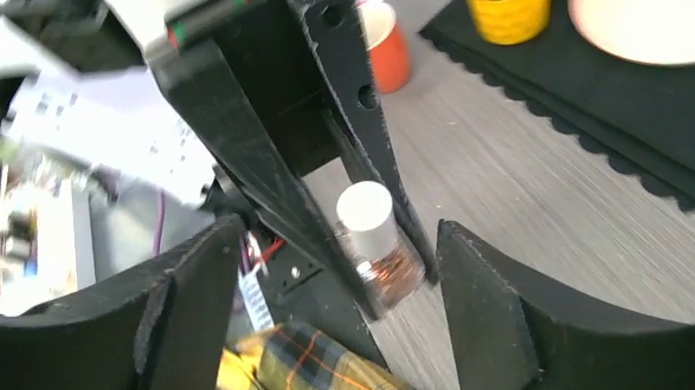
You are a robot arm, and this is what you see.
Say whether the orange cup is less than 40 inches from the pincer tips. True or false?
true

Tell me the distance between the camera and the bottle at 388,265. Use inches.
6.5 inches

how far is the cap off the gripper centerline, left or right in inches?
right 0.3 inches

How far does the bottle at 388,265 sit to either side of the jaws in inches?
right 0.7 inches

